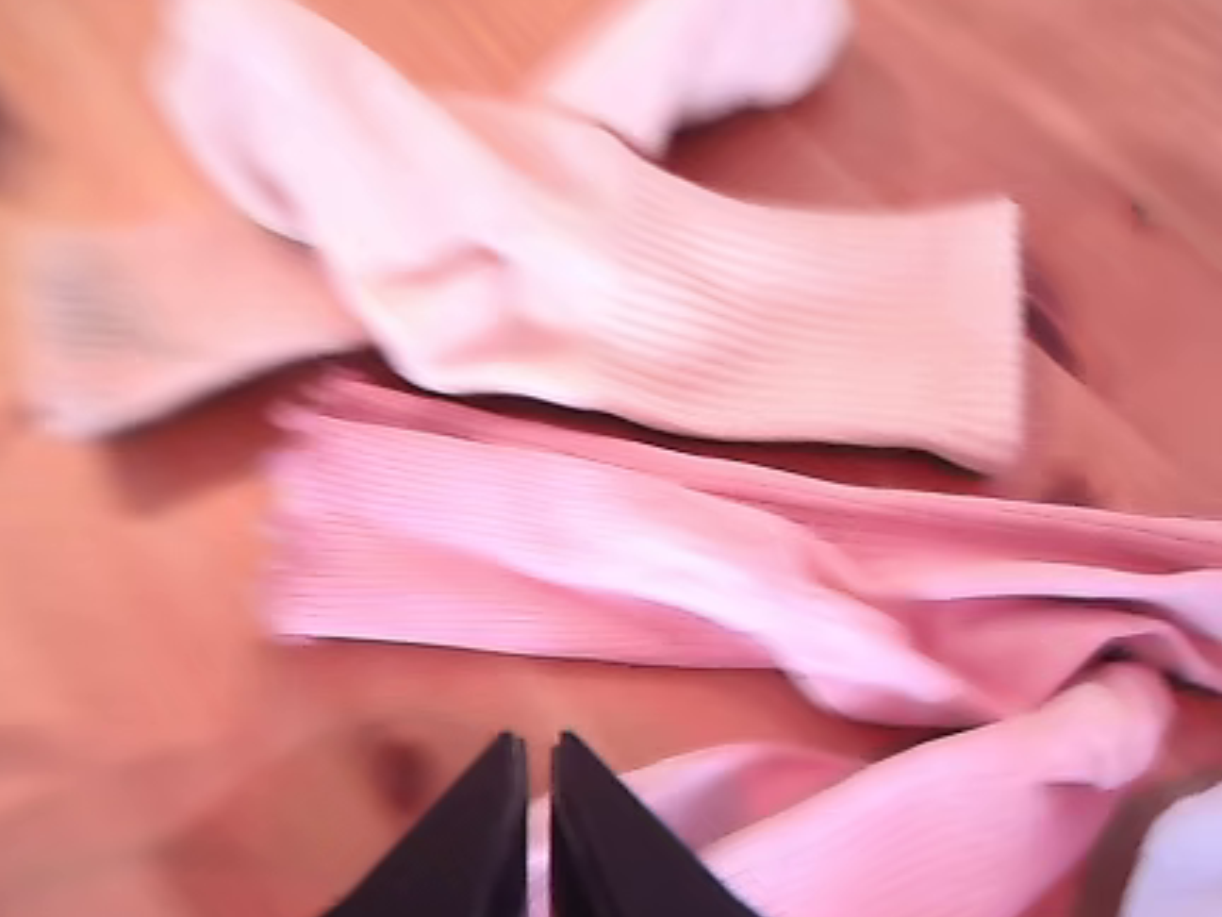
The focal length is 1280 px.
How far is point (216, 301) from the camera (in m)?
0.318
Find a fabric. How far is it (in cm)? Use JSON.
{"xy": [437, 525], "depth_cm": 28.3}
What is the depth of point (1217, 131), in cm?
31.7
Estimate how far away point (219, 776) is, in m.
0.283
